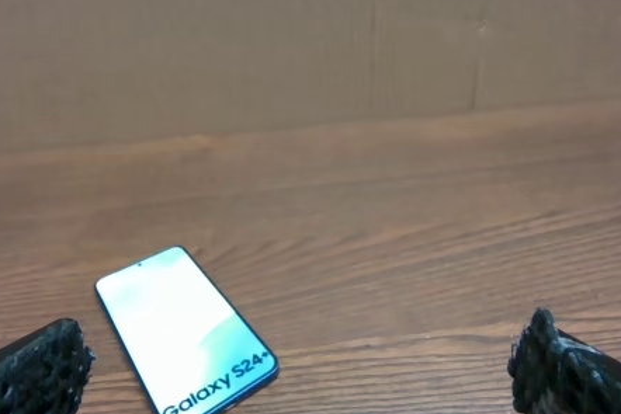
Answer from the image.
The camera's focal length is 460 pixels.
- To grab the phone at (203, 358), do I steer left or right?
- Left.
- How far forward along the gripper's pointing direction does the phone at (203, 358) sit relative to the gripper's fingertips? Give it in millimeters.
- 139 millimeters.
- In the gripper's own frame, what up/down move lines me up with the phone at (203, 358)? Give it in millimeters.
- Down by 154 millimeters.
